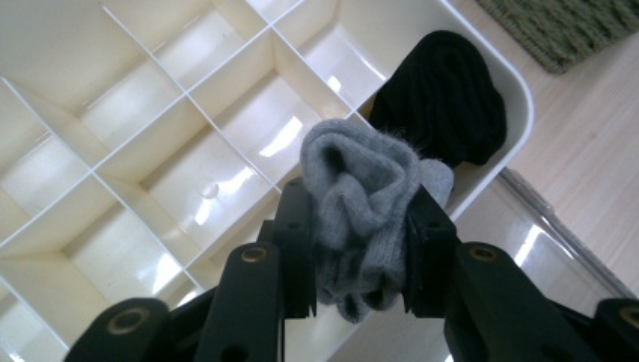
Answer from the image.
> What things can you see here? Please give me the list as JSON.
["gripper", "grey sock", "black folded sock", "organizer box with compartments", "clear plastic item", "textured mat", "wood-look surface"]
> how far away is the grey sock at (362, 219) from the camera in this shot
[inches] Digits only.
3.3
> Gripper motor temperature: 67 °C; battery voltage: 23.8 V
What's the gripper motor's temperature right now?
67 °C
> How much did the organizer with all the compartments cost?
I can't tell its price from a photo.
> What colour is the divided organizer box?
It's a creamy off-white.
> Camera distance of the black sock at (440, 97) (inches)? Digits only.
5.7
